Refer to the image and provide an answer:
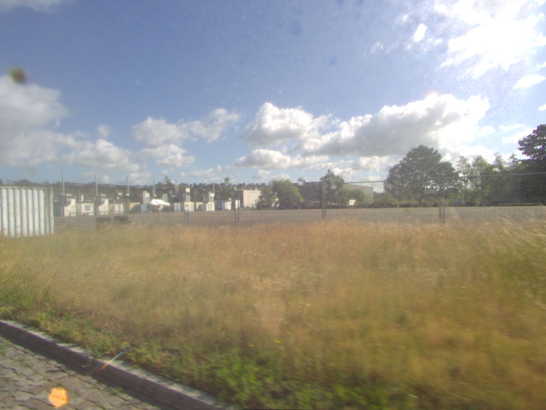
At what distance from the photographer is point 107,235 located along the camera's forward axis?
10.5 metres

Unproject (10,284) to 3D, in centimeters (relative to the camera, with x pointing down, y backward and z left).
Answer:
(132, -574, 451)

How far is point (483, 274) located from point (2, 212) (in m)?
19.1

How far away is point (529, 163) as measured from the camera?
78102 millimetres

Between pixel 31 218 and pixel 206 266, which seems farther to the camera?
pixel 31 218

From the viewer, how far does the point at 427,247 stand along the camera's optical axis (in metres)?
5.91

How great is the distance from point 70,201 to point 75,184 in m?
3.94

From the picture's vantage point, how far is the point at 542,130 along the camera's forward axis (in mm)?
78655

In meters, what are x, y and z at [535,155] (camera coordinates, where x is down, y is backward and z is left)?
(-10.80, -77.15, -60.46)

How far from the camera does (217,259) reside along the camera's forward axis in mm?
6908

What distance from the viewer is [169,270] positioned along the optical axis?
20.5ft

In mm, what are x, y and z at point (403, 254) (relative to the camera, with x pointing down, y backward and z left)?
(849, -5992, -2344)

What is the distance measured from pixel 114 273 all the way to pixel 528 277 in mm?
6126

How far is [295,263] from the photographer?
15.8ft

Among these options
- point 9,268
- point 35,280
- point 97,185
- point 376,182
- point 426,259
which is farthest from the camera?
point 97,185

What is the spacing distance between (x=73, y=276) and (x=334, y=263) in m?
4.66

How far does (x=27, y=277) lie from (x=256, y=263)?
4.36 metres

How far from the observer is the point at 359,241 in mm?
6334

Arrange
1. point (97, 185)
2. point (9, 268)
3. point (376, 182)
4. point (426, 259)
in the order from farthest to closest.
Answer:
point (97, 185) → point (376, 182) → point (9, 268) → point (426, 259)

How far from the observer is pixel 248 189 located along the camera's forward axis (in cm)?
1258

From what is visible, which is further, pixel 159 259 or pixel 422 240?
pixel 159 259

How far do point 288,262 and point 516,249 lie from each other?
3055mm

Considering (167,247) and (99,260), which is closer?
(99,260)
